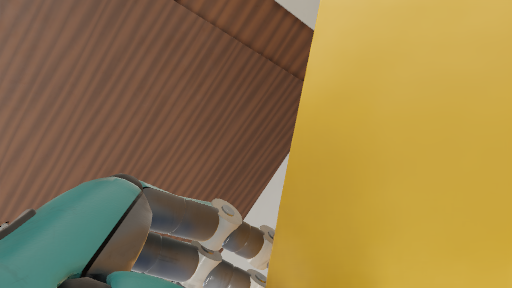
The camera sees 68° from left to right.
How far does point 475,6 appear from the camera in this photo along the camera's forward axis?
6.0 centimetres

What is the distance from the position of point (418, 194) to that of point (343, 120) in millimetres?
20

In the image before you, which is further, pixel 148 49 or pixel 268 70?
pixel 268 70

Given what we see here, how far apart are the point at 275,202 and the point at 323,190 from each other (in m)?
0.286

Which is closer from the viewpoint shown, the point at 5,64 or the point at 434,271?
the point at 434,271

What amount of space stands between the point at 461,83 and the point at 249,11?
3.026 ft

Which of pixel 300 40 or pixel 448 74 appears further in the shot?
pixel 300 40

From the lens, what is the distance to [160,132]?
38.61 inches

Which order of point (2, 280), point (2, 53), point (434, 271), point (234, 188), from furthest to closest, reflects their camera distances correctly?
point (234, 188), point (2, 53), point (434, 271), point (2, 280)

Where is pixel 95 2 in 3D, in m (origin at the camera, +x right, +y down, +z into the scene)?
(-0.329, -0.290, 0.780)

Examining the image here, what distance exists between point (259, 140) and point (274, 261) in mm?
1041

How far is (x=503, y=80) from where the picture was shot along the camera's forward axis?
0.062 metres

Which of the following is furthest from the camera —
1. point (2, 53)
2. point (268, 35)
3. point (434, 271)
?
point (268, 35)

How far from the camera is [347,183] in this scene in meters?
0.075

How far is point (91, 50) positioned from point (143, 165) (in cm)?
32.3

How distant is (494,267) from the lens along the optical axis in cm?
7.2

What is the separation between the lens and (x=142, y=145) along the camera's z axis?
97.7cm

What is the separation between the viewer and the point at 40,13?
750 millimetres

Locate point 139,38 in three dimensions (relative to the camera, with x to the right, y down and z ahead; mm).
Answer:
(-260, -235, 849)

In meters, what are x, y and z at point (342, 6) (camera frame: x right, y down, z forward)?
(0.015, -0.024, 0.066)

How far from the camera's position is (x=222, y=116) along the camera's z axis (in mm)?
1034

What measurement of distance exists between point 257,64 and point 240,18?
12.8 centimetres

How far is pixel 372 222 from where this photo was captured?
0.250 feet
